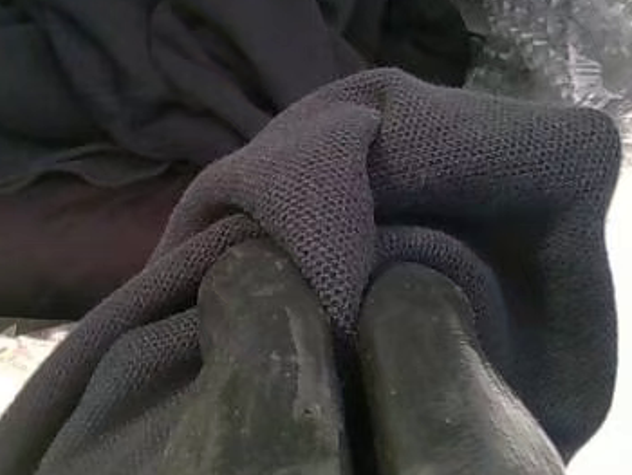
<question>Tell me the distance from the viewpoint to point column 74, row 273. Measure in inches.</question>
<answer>8</answer>
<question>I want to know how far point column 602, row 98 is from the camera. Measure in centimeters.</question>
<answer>26</answer>
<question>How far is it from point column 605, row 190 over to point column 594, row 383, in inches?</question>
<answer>1</answer>
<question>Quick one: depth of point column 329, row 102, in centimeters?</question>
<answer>10</answer>
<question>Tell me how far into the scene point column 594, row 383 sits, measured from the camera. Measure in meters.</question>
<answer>0.10</answer>
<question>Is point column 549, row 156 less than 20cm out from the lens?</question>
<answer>yes</answer>
